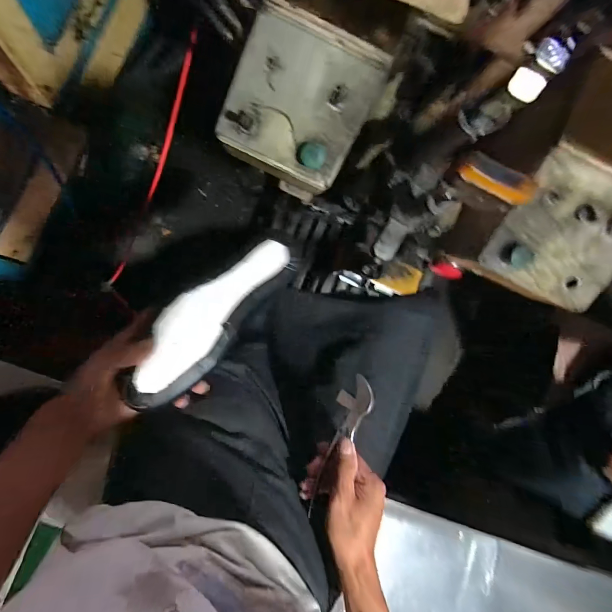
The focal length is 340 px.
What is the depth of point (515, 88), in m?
0.45
